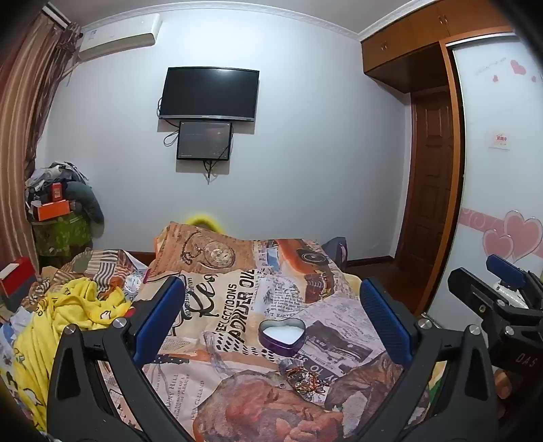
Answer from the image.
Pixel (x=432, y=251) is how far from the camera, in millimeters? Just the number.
1555
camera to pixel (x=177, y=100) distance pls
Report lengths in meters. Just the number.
1.228
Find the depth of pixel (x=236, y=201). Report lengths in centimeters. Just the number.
159.9
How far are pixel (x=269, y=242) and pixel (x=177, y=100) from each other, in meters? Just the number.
1.202
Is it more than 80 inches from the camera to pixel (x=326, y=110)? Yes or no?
No
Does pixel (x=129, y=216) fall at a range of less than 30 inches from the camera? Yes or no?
No
